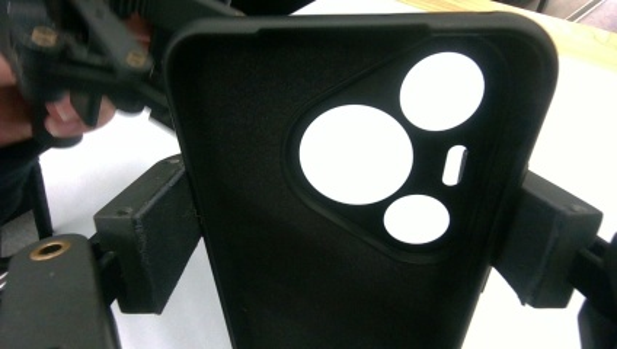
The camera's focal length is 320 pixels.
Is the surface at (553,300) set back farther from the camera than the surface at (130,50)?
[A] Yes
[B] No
[B]
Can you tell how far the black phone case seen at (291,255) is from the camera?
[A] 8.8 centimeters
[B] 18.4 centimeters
[A]
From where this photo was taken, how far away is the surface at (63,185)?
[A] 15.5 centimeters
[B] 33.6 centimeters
[B]
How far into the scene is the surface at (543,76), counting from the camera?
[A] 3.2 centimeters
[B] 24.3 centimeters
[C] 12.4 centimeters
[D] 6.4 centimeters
[D]
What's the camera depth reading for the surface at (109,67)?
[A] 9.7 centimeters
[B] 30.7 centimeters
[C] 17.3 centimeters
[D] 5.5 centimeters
[A]
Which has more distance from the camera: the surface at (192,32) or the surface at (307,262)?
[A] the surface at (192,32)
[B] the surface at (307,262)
[B]
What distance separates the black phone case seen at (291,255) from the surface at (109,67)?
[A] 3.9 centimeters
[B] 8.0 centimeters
[B]
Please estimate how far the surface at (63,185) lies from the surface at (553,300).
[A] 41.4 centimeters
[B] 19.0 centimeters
[A]
